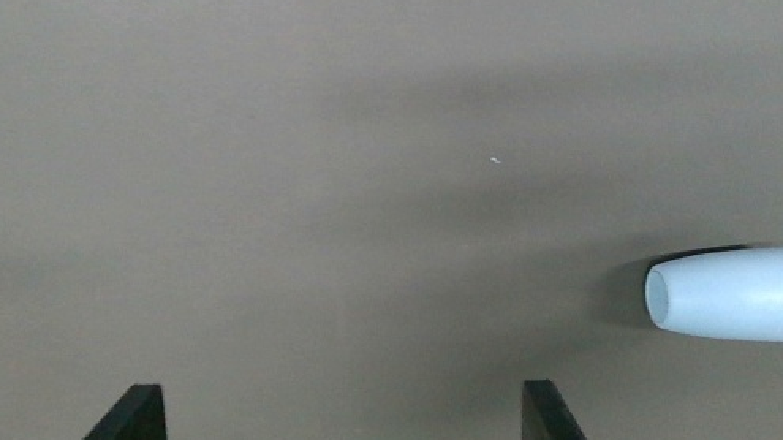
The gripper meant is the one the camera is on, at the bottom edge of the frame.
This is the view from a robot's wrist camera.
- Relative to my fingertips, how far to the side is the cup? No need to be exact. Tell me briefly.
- Roughly 0.30 m right.
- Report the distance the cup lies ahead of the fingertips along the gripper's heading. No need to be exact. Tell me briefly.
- 0.31 m in the pointing direction.
